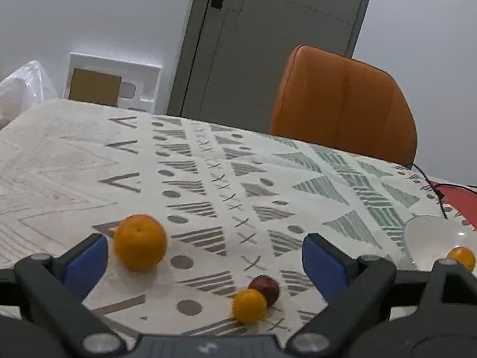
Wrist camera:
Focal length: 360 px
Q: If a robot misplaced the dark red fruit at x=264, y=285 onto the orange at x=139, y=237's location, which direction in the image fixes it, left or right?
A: right
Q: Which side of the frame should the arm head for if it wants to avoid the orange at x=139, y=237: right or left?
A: right
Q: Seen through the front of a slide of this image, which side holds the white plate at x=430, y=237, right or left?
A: right
